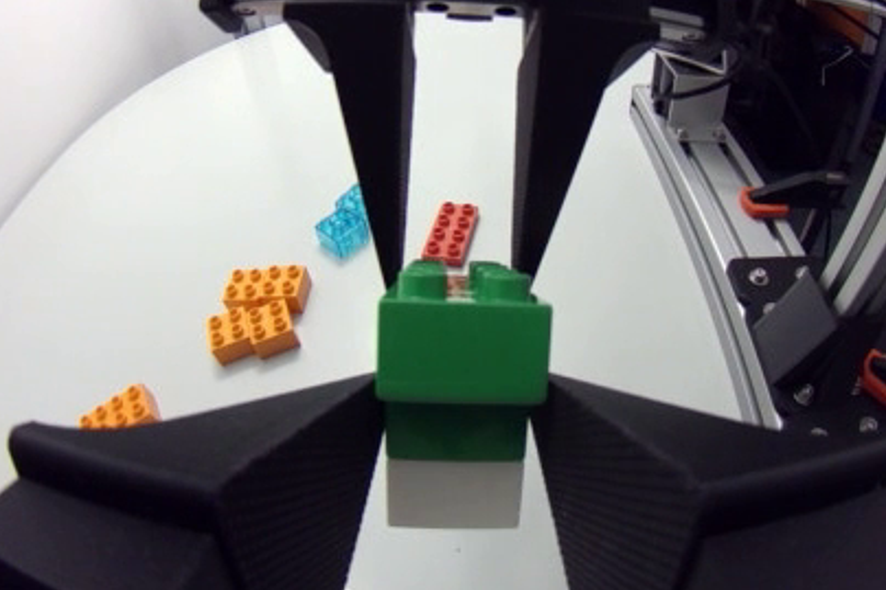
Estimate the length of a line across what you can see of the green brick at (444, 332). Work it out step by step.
True size ≈ 3.2 cm
Endpoints: (379, 330), (548, 336)
Apparent size = sqrt((548 - 379)^2 + (336 - 330)^2) = 169 px
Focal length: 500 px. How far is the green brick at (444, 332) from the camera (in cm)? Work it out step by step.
Depth = focal length * true size / apparent size = 500 * 3.2 / 169 = 9.5 cm
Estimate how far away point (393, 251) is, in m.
0.125
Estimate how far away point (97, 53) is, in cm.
72.7
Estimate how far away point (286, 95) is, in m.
0.642
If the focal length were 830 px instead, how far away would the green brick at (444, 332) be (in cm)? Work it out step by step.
Depth = focal length * true size / apparent size = 830 * 3.2 / 169 = 15.7 cm
